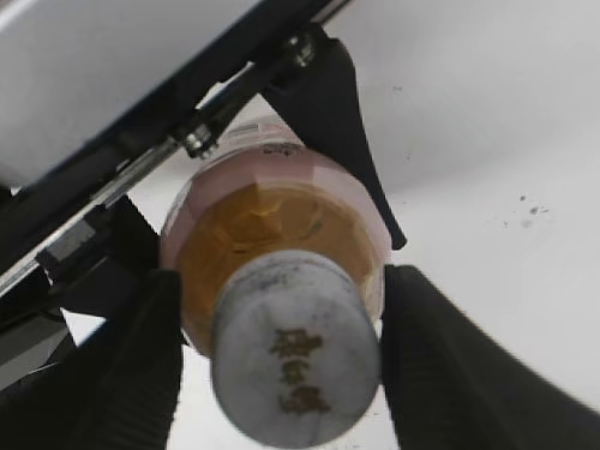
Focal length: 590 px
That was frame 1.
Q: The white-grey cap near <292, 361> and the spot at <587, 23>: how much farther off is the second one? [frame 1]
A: 204 mm
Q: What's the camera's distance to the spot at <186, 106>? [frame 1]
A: 134 mm
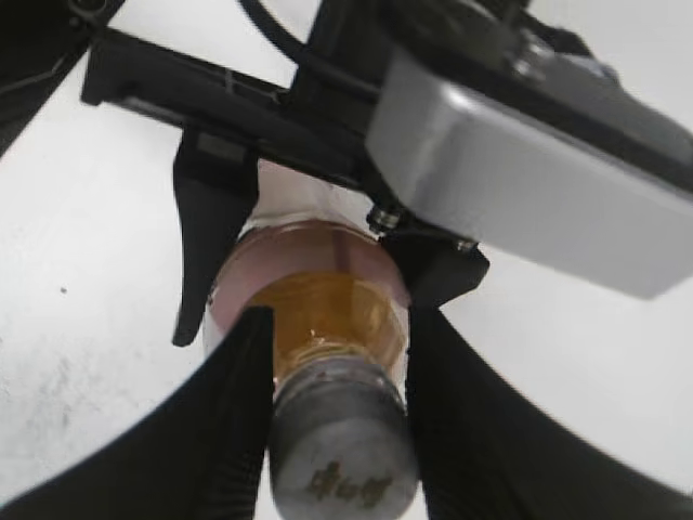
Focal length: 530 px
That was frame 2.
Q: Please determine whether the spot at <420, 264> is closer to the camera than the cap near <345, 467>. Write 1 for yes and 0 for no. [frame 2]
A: 0
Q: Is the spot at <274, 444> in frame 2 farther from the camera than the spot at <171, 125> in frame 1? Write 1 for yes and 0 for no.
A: 0
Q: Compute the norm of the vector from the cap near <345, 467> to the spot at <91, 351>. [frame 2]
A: 258 mm
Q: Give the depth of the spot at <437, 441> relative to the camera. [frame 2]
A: 90 mm
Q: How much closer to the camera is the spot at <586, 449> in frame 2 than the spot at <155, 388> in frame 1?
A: 28 mm
